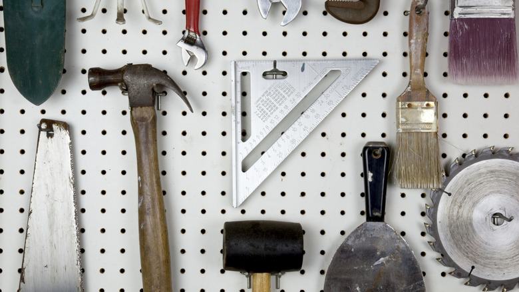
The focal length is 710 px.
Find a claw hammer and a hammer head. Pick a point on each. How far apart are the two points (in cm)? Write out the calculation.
Claw hammer: pixel (144, 164), depth: about 88.0 cm
Hammer head: pixel (135, 83), depth: about 87.3 cm
Gap in the image plane: about 10.0 cm
Depth gap = 88.0 - 87.3 = 0.7 cm
Straight-line distance = sqrt(gap in the image plane^2 + depth gap^2) = sqrt(10.0^2 + 0.7^2) = 10.0 cm
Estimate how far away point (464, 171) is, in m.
0.904
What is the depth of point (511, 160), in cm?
90.3
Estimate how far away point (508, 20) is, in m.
0.884
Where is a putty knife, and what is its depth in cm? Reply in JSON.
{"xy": [374, 241], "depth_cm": 89.8}
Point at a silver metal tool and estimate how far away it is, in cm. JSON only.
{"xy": [279, 111], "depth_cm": 91.1}
